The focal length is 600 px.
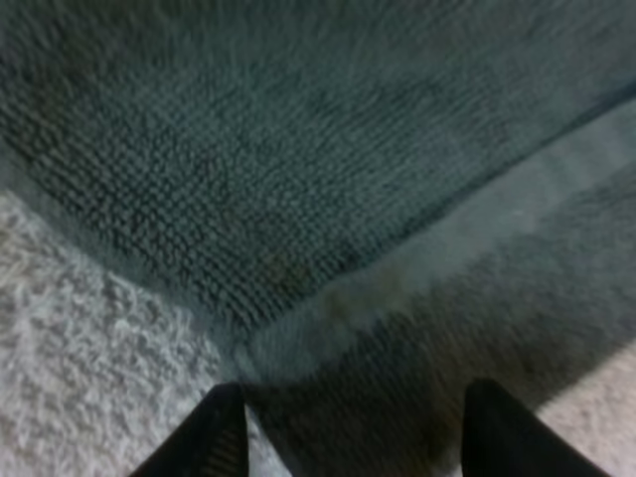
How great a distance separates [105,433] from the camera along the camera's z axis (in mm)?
111

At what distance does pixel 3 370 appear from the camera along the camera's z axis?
0.10 metres
